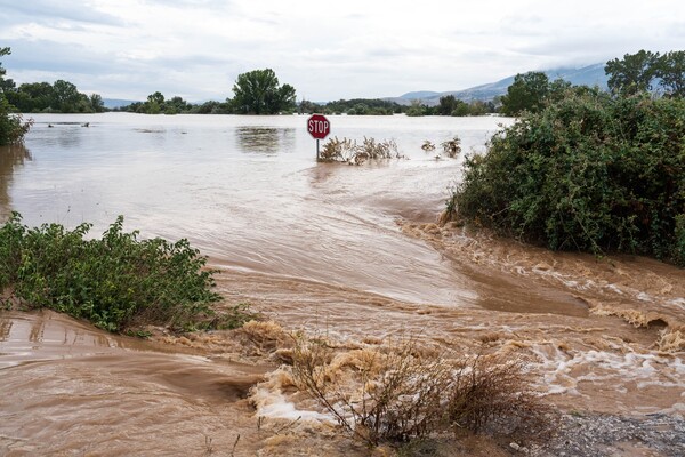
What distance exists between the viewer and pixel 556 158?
9156 mm

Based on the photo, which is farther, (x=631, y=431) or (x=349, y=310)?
(x=349, y=310)

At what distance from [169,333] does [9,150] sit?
789 inches

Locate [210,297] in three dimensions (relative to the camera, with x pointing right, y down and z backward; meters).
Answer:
(-1.36, 0.71, -5.91)

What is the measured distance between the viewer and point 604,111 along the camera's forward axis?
9.41 m

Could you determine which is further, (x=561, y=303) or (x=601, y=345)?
(x=561, y=303)

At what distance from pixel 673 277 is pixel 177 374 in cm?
673

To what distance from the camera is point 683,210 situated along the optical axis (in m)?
8.47

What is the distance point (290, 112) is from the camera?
66562 millimetres

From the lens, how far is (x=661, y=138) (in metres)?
8.70

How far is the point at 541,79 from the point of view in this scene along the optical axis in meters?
23.5

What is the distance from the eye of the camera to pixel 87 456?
2832mm

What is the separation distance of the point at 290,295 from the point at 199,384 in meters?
2.71

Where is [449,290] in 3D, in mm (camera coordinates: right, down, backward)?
(1374, 801, -7387)

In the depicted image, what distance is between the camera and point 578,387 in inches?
172

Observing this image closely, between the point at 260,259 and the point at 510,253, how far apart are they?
3910mm

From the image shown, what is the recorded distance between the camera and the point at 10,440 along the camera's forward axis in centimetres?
289

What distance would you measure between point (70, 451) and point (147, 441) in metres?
0.37

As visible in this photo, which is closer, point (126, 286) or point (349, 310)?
point (126, 286)

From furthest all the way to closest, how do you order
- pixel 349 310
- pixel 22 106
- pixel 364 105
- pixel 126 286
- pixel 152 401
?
pixel 364 105
pixel 22 106
pixel 349 310
pixel 126 286
pixel 152 401

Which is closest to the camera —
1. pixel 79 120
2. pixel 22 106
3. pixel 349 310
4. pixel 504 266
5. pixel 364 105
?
pixel 349 310

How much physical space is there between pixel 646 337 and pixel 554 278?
219cm

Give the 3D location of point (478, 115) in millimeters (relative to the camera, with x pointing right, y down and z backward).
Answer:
(13139, -10830, -55250)
